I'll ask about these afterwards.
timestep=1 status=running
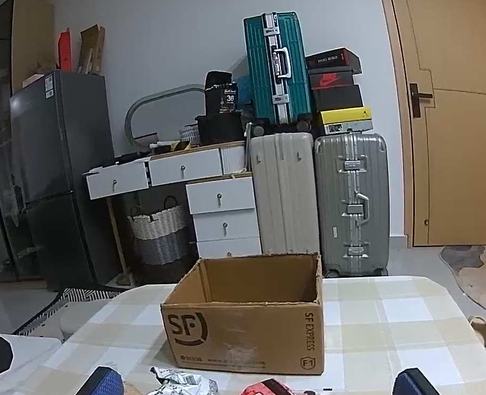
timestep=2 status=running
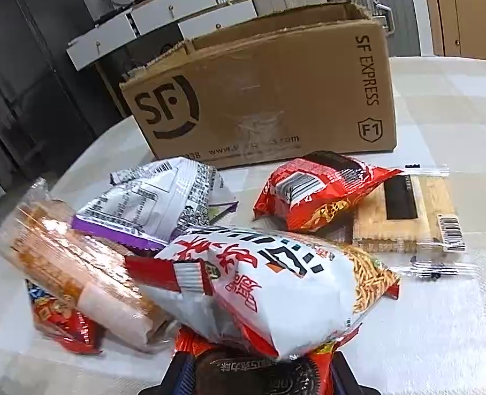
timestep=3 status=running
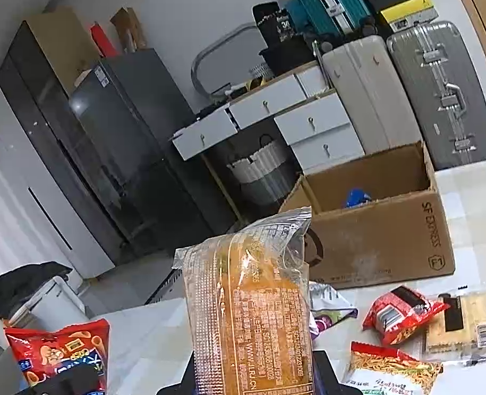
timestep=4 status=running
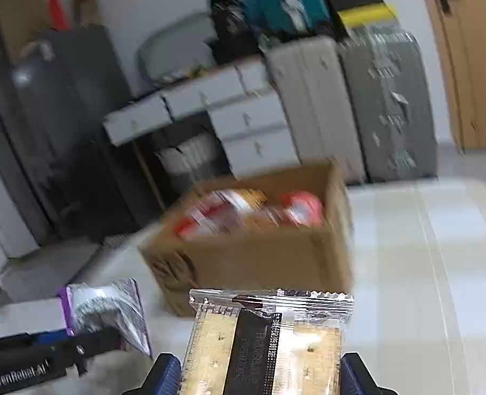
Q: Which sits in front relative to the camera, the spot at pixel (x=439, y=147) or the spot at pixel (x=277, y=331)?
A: the spot at pixel (x=277, y=331)
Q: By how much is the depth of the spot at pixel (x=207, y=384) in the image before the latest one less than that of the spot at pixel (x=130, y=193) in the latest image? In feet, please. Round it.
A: 7 ft
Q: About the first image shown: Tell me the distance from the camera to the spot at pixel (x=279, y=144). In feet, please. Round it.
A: 6 ft
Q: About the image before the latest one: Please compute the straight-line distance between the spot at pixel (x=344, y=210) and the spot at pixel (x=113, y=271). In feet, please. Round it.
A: 11 ft
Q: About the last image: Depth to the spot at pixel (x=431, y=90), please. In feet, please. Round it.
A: 6 ft
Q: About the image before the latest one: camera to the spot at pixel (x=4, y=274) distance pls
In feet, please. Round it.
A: 6 ft
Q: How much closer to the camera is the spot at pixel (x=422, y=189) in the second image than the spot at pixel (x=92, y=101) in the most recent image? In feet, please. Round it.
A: 6 ft
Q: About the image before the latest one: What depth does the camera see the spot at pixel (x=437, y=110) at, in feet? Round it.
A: 4 ft
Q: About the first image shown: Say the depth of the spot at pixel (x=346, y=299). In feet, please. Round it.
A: 2 ft
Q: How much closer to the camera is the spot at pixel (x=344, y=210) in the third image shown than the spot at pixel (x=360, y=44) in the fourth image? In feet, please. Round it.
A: 3 ft
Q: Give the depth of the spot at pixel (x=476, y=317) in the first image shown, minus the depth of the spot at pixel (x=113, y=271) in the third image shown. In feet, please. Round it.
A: -7 ft
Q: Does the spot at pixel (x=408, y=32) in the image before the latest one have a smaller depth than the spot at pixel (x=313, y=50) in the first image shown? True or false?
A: true
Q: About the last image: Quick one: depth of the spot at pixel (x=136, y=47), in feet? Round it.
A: 7 ft
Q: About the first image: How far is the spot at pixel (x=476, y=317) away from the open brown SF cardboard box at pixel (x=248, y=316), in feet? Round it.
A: 4 ft
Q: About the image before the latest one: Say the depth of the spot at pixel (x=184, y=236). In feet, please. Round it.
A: 8 ft
